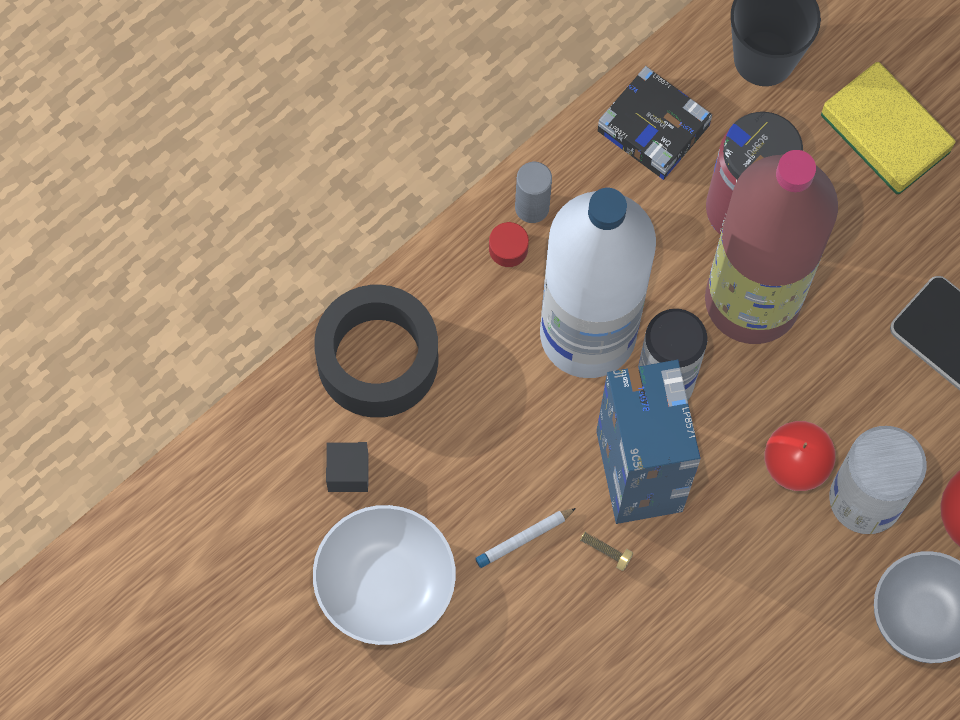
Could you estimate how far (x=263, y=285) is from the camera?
10.097ft

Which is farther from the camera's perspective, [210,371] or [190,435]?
[210,371]

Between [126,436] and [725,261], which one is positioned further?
[126,436]

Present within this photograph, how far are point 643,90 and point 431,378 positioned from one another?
340 millimetres

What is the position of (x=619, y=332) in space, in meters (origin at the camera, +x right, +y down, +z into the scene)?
(0.120, -0.024, 2.146)

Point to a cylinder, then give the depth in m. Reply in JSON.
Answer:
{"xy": [533, 192], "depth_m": 2.229}

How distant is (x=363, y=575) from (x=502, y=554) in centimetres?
12.3

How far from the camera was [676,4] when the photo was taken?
3.202 meters

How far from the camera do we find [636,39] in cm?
318.6

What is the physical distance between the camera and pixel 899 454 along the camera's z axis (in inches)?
82.87

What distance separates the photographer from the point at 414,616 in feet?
7.131

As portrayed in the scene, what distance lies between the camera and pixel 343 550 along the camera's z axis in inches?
86.20

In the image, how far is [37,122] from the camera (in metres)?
3.143

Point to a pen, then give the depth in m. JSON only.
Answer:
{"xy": [523, 537], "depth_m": 2.194}

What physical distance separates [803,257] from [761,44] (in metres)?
0.363

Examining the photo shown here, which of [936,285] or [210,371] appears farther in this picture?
[210,371]

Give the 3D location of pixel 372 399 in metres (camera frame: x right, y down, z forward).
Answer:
(-0.095, 0.035, 2.194)

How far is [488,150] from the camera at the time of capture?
313.6cm

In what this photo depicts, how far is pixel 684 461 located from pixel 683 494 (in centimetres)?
11.0
